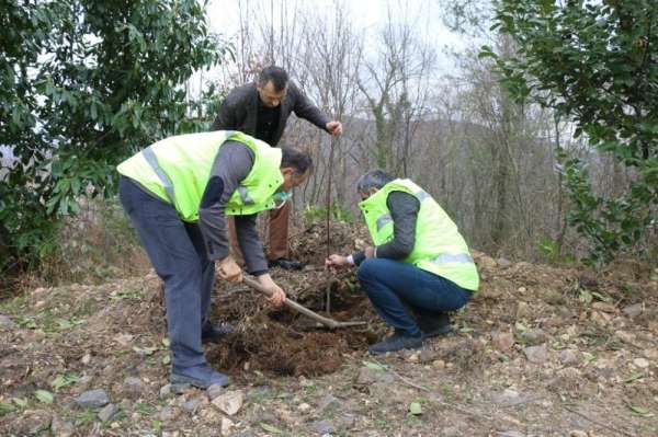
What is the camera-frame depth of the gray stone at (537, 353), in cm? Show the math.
Edge pixels: (523, 353), (548, 353)
Real span across the line of sight ≈ 13.4 cm
Span in pixels = 548 - 523 = 25 px
Focal length ≈ 640 px
Distance from the camera = focal length · real span / span in pixels = 640 · 13.4 / 25 = 343.0 cm
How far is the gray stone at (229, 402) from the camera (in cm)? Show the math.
Edge pixels: (211, 402), (243, 402)
Real span across the line of sight ≈ 14.9 cm
Span in pixels = 243 - 211 = 32 px
Distance from the camera = focal length · real span / span in pixels = 640 · 14.9 / 32 = 298.0 cm
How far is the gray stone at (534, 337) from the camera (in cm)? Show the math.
Edge pixels: (521, 337), (546, 337)
Real span across the line of sight ≈ 14.7 cm
Span in pixels = 546 - 521 = 25 px
Distance from the camera = focal length · real span / span in pixels = 640 · 14.7 / 25 = 376.3 cm
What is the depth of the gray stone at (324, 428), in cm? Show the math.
Edge pixels: (310, 428), (335, 428)
Real span across the line of sight ≈ 10.6 cm
Span in pixels = 335 - 310 = 25 px
Distance from the camera = focal length · real span / span in pixels = 640 · 10.6 / 25 = 271.4 cm
